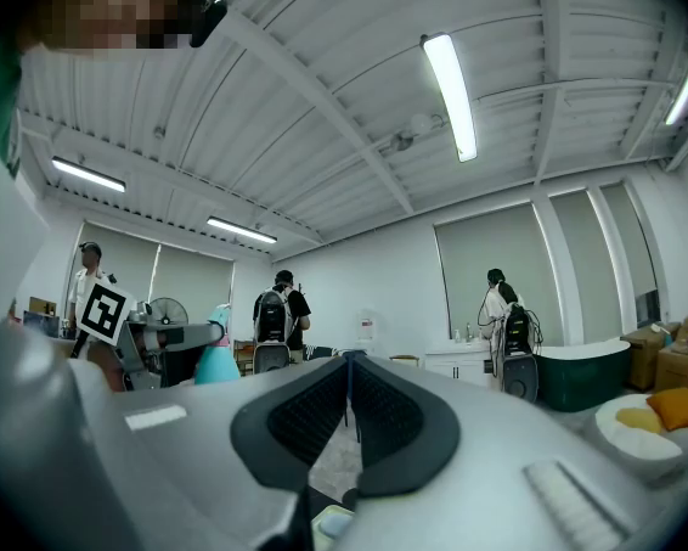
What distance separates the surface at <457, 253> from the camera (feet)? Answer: It's about 7.5 feet away.
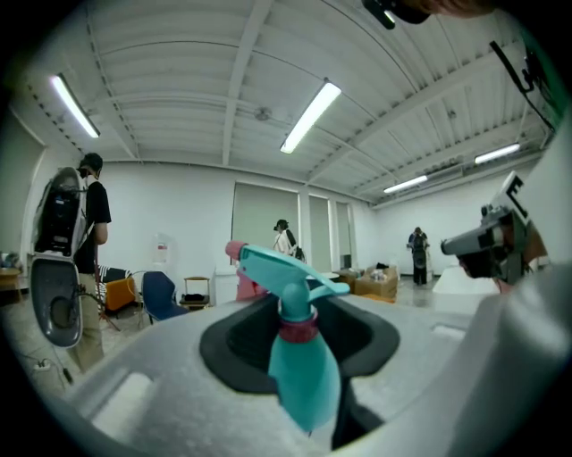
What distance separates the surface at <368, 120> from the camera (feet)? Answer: It's about 5.0 feet away.
